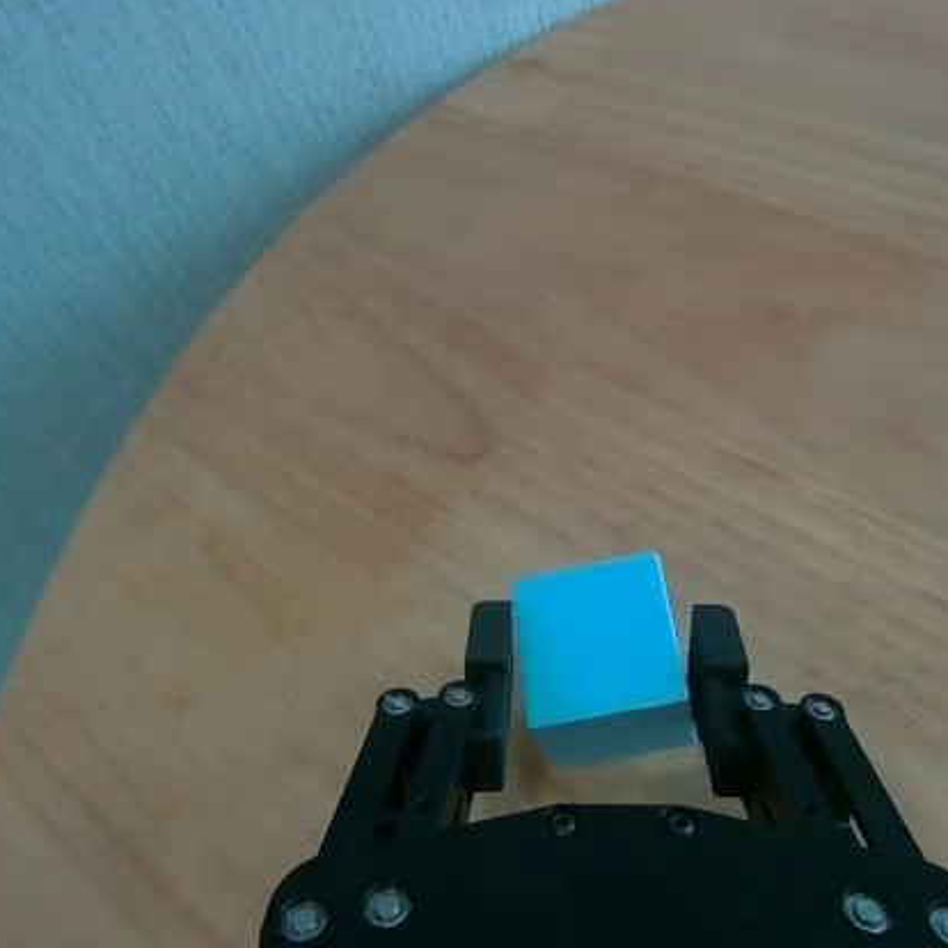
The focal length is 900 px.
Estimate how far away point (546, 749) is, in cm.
16.5
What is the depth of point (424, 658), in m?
0.204
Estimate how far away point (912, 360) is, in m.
0.226
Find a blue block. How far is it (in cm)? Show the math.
Pixel: (605, 690)
Endpoints: (581, 566), (617, 757)
Span in the image = sqrt((617 - 581)**2 + (757 - 566)**2) = 194 px
Real span ~ 3.6 cm
Depth = focal length * real span / span in the image = 900 * 3.6 / 194 = 16.7 cm
